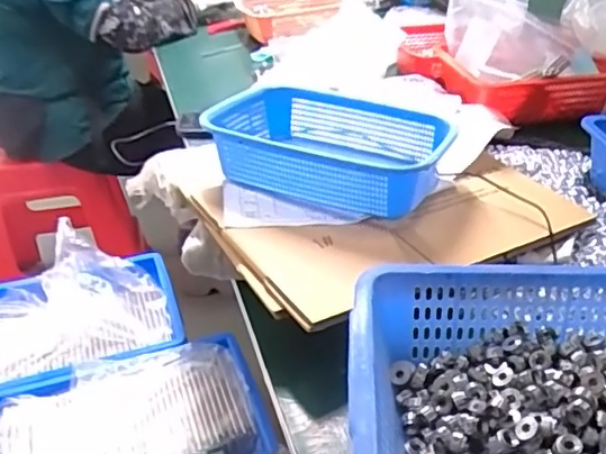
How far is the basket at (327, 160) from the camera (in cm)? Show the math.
Edge pixels: (200, 123), (438, 175)
Physical size ≈ 31.4 cm
Size in the image = √((438 − 200)² + (175 − 123)²) = 244 px
Focal length ≈ 630 px
Distance = focal length × physical size / size in the image = 630 × 31.4 / 244 = 81.1 cm
